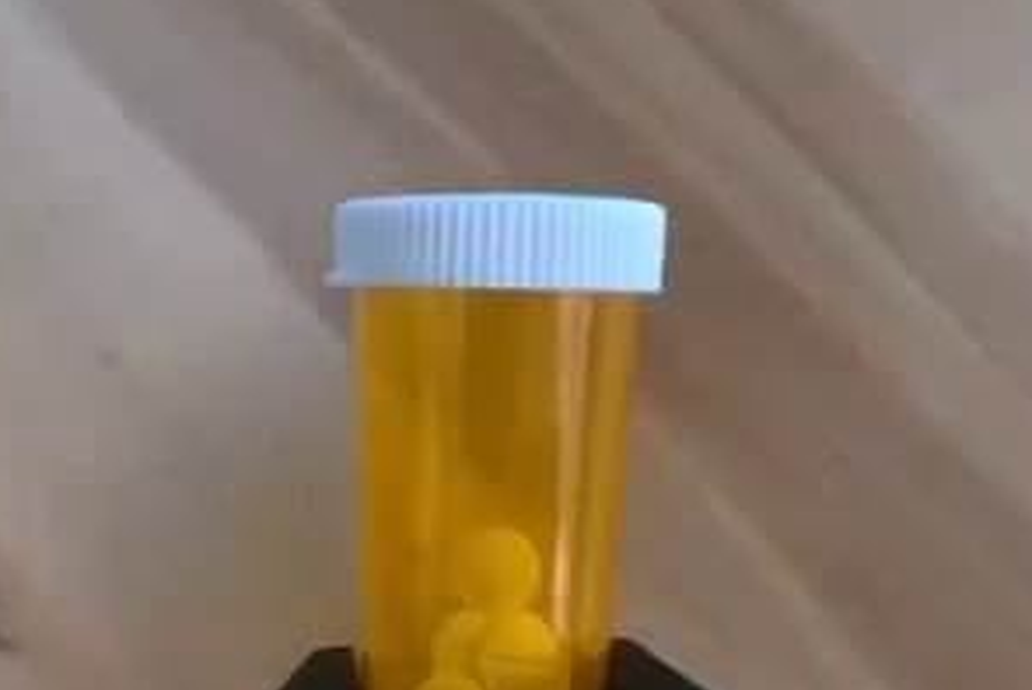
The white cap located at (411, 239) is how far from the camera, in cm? 9 centimeters.
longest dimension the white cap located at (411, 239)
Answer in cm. 3 centimeters.
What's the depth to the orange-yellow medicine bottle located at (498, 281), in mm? 88 millimeters.
